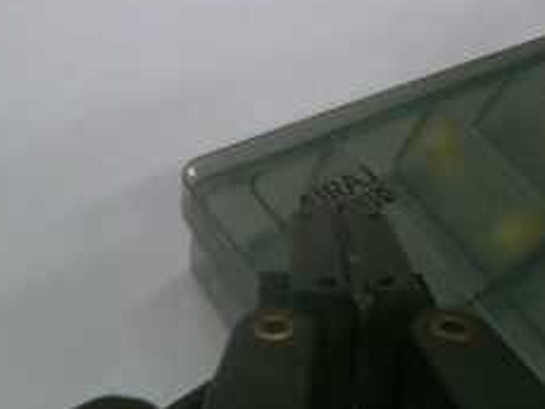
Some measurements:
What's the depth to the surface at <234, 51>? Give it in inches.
I'd estimate 9.4 inches.
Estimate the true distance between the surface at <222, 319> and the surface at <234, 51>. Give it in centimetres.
Roughly 13.1 centimetres.
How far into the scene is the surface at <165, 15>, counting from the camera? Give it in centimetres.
Somewhere near 24.3 centimetres.
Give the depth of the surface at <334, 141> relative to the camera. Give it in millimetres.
Depth: 155 millimetres.
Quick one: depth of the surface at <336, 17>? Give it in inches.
About 10.6 inches from the camera.
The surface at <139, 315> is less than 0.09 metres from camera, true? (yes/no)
No
